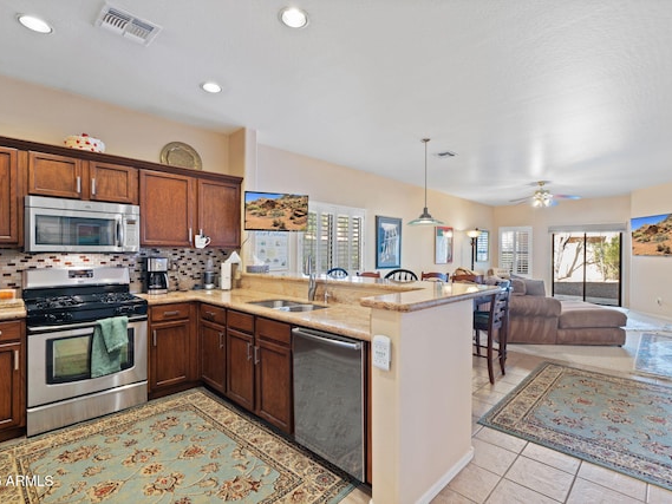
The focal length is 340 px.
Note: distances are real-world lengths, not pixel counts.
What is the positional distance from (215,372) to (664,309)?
8.23 metres

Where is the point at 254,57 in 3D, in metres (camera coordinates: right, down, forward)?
(-0.59, -1.43, 2.53)

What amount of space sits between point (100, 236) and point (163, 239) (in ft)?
1.74

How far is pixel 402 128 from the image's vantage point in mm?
3910

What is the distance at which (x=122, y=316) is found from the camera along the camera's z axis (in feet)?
9.35

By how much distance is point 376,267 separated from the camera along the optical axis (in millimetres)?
6203

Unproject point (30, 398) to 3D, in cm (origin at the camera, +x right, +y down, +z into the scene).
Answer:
(-216, 104, 249)

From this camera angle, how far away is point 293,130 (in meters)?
4.07

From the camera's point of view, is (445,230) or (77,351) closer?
(77,351)

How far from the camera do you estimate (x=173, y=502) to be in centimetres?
185

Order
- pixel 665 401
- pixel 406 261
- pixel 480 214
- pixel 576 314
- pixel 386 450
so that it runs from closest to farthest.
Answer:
pixel 386 450, pixel 665 401, pixel 576 314, pixel 406 261, pixel 480 214

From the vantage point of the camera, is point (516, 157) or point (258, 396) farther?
point (516, 157)

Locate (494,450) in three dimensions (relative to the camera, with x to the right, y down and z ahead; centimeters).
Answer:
(107, 133, 227)

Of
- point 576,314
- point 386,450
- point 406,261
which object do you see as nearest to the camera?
point 386,450

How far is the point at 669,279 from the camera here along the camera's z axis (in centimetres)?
644

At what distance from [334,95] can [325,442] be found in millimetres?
2775

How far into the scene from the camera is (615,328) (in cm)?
465

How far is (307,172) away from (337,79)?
2420 millimetres

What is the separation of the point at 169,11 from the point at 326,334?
213 cm

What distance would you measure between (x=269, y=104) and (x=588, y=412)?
3.91m

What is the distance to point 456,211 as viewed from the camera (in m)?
8.50

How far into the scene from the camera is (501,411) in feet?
9.19

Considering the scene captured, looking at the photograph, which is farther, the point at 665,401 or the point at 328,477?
the point at 665,401
